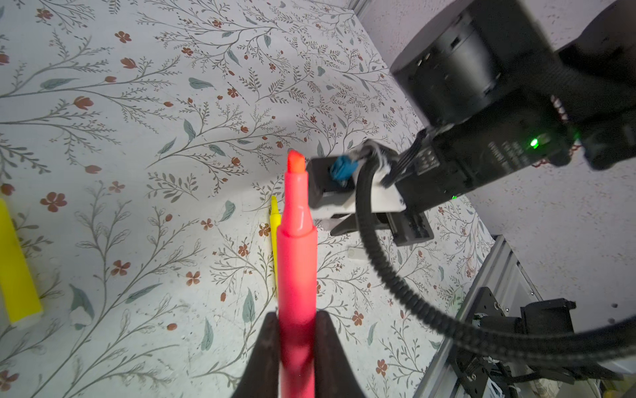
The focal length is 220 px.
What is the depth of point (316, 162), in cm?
16.4
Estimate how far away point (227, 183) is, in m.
0.282
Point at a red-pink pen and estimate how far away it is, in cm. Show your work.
Pixel: (297, 241)
Opposite edges: (277, 273), (317, 274)
Apparent size = √((317 - 277)² + (274 - 273)²) = 40 px
Actual size ≈ 1.4 cm
Distance = focal length · actual size / apparent size = 220 · 1.4 / 40 = 7.7 cm
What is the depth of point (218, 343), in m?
0.219
